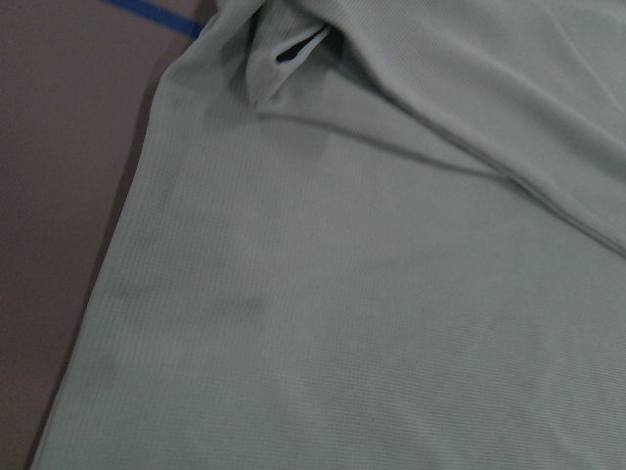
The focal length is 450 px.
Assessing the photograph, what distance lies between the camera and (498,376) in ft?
0.93

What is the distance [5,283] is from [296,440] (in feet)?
0.49

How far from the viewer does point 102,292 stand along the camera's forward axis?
202 millimetres

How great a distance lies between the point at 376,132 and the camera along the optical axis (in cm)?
27.0

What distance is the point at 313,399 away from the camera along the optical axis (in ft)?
0.77

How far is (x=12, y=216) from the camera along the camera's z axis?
7.62 inches

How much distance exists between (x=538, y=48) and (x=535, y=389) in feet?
0.81

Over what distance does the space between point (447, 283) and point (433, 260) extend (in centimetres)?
1.7

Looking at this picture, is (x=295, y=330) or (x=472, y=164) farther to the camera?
(x=472, y=164)

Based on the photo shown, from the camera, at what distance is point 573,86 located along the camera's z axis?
0.35 m

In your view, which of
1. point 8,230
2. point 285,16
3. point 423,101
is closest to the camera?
point 8,230

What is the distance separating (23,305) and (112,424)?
63 mm

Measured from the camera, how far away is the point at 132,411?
20.0cm

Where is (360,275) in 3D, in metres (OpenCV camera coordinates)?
(0.026, 0.021, 0.256)

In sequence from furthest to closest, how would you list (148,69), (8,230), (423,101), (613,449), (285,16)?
(613,449) > (423,101) > (285,16) > (148,69) > (8,230)

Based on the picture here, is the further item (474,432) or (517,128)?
(517,128)

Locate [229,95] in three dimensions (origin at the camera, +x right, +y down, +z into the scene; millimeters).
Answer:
(-45, -75, 241)

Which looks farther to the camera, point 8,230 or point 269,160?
point 269,160

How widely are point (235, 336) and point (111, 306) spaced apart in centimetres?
5.8

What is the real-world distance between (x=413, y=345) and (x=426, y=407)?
0.04 m

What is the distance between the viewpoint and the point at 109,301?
0.20 meters

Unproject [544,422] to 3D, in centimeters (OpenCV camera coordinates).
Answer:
(14.9, 11.9, 29.2)

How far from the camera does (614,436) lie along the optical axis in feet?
1.03
